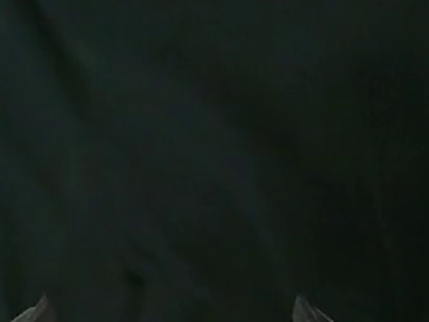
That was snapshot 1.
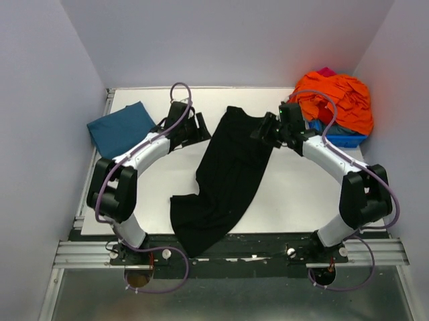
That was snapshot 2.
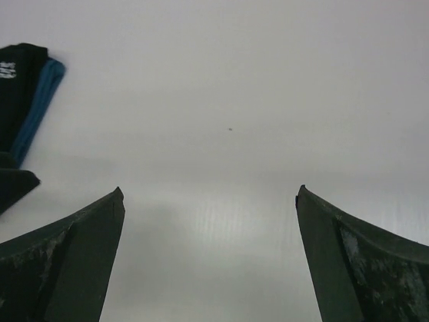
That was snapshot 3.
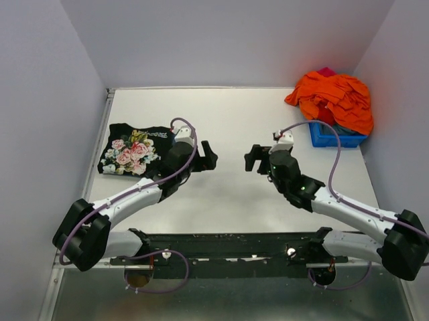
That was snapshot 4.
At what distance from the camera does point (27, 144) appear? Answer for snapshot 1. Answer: Maybe 286 mm.
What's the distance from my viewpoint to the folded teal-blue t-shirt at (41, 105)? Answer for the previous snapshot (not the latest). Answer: Roughly 416 mm from the viewpoint.
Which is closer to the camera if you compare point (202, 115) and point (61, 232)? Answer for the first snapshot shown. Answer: Going with point (202, 115).
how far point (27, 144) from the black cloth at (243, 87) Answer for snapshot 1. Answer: The distance is about 110 mm.
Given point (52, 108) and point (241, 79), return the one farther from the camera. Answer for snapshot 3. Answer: That would be point (52, 108).
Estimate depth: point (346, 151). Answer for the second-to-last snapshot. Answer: The depth is 286 mm.
